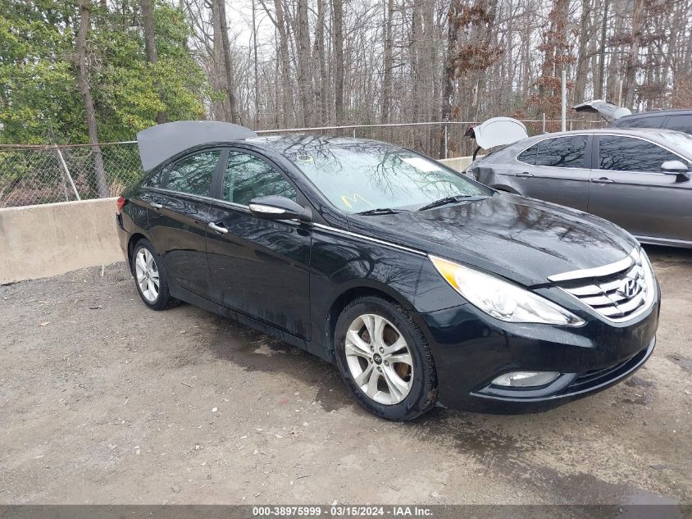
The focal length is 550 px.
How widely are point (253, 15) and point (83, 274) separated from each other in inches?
1099

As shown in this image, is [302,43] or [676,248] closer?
[676,248]

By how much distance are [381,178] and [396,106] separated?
1911 centimetres

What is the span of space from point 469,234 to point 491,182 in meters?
4.37

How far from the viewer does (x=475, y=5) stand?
16216 mm

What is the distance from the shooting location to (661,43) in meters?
32.8

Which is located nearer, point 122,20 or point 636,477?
point 636,477

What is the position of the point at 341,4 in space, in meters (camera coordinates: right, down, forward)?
(-0.15, -8.72, 18.70)

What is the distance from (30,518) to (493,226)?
2.79 metres

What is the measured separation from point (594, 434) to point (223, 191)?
2935mm

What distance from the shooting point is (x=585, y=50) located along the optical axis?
29881mm

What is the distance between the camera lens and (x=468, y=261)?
274 centimetres

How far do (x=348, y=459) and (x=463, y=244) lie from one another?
1265 millimetres

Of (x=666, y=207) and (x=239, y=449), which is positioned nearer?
(x=239, y=449)

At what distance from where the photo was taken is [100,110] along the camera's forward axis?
47.9 feet

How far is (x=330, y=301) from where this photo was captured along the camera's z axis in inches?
128

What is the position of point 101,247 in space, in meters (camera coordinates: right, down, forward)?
(-3.11, -0.16, 6.95)

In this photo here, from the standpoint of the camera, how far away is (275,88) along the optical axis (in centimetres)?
2863

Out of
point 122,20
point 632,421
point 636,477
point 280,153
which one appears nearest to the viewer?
point 636,477

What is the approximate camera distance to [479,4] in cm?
1603

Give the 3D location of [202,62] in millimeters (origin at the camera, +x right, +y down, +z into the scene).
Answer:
(-7326, -10074, 28006)

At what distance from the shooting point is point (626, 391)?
3.34 metres

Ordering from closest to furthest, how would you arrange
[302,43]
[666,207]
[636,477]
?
1. [636,477]
2. [666,207]
3. [302,43]
